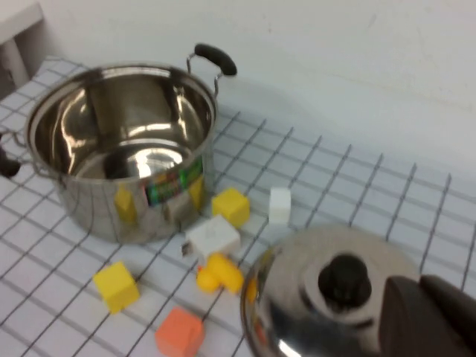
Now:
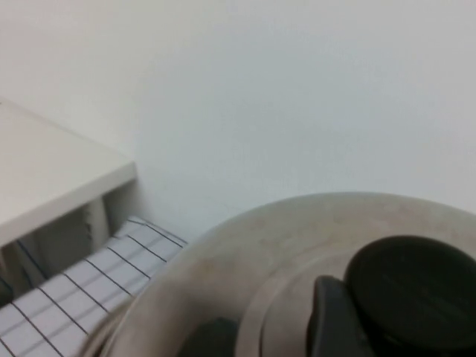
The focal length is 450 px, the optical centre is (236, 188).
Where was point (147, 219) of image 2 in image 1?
[61, 55]
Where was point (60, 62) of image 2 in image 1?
out of view
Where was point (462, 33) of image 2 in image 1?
out of view
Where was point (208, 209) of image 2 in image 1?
[115, 33]
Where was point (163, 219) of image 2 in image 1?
[77, 55]
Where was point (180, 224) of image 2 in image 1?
[93, 55]
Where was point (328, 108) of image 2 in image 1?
out of view
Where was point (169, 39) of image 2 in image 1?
out of view
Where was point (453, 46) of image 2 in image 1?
out of view
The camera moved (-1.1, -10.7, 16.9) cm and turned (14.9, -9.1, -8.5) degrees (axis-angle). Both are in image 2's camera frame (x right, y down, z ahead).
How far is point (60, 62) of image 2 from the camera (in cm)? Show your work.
Same point in image 1: out of view, so can't triangulate
Depth: about 78.8 cm
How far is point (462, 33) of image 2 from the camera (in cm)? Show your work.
Same point in image 1: out of view, so can't triangulate
Depth: about 37.5 cm
